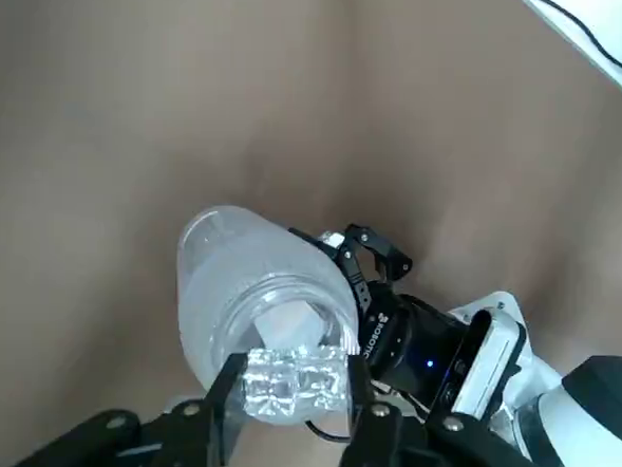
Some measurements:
**Estimate the real-world distance between pixel 610,189 and pixel 319,228. Answer in a sentence.**
Measured in 3D, the distance from pixel 610,189 to pixel 319,228 is 438 millimetres.

**Seen from the camera, which is farther off, pixel 610,189 or pixel 494,5? Answer in a sentence.**
Between pixel 610,189 and pixel 494,5, the more distant from the lens is pixel 610,189.

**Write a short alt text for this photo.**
Robot grippers hold a shiny clear object at the mouth of a see-through container above a plain brown surface.

**Depth estimate for pixel 119,398, please. Answer in a sentence.**
The camera sees pixel 119,398 at a depth of 377 millimetres.

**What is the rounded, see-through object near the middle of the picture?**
A clear plastic container

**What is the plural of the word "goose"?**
Geese

**Is pixel 147,459 nearer to the camera than the point at 297,376, or the other way round? Answer in a sentence.**
Out of the point at 297,376 and pixel 147,459, closest to the camera is pixel 147,459.

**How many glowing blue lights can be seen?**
There is one glowing blue light.

